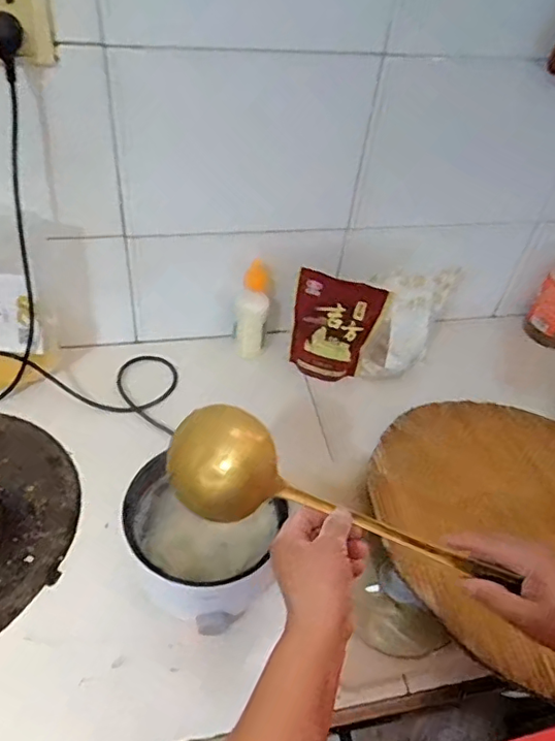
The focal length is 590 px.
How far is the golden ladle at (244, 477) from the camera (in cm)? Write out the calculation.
Edge pixels: (205, 407), (515, 593)
Actual span: about 31.9 cm
Apparent span = sqrt((515 - 205)^2 + (593 - 407)^2) = 362 px
Distance = focal length * actual span / apparent span = 590 * 31.9 / 362 = 52.0 cm
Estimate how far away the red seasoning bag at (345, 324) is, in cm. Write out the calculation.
Edge pixels: (344, 279), (317, 379)
Actual span: about 15.4 cm
Apparent span = sqrt((344 - 317)^2 + (379 - 279)^2) = 104 px
Distance = focal length * actual span / apparent span = 590 * 15.4 / 104 = 87.4 cm
